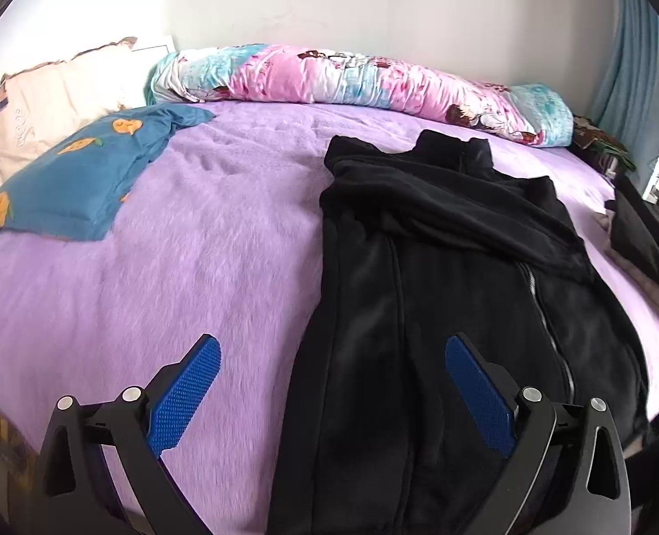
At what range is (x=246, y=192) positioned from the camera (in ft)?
1.348

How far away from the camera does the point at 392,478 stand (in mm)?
163

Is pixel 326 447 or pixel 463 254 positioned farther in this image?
pixel 463 254

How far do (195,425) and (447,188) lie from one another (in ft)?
1.462

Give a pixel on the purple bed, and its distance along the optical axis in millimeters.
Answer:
(192, 249), 307 millimeters

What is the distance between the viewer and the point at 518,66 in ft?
3.057

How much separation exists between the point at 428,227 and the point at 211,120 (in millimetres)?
740

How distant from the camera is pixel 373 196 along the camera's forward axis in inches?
13.38

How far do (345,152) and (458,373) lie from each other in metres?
0.448

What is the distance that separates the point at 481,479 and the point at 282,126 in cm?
80.8

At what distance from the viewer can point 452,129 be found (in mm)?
861

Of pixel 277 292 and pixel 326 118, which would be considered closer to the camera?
pixel 277 292

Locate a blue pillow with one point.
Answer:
(80, 182)

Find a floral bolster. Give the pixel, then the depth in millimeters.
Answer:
(357, 79), 811 millimeters

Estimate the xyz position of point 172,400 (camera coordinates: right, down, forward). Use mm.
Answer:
(-50, 43, 71)

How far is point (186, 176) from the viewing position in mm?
446

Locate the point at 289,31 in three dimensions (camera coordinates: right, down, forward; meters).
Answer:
(-0.202, -1.176, 0.995)

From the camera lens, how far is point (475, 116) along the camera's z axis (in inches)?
33.50

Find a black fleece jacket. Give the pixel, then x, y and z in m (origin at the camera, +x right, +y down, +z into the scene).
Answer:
[460,294], at (0.149, 0.031, 0.290)

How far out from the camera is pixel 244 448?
0.175 meters

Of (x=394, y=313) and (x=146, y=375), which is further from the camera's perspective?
(x=394, y=313)
